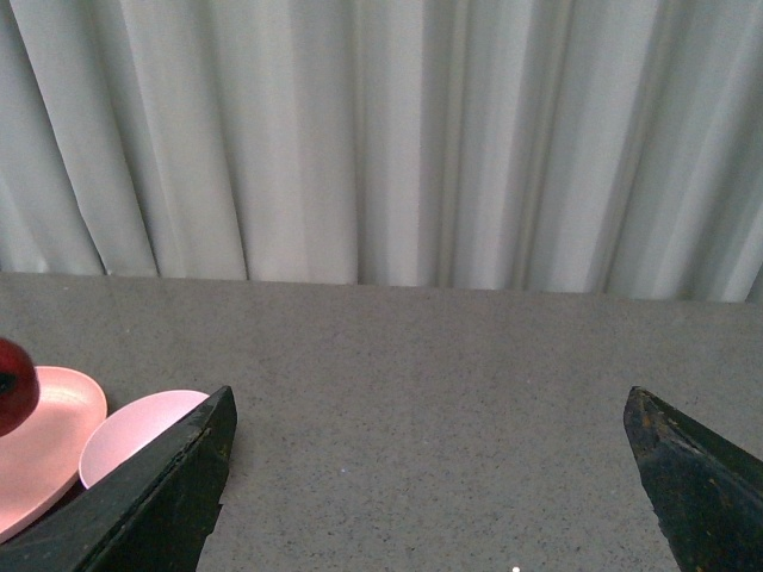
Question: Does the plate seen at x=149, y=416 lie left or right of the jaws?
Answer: Left

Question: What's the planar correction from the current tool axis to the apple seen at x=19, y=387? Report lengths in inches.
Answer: Left by 11.4 inches / down by 6.9 inches

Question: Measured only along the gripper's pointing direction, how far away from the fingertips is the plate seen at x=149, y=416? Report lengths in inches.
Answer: 10.0 inches

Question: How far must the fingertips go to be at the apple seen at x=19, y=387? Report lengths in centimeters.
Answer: 39.3 centimeters

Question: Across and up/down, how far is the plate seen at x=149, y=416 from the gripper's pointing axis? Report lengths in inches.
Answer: Left by 9.1 inches / down by 10.3 inches

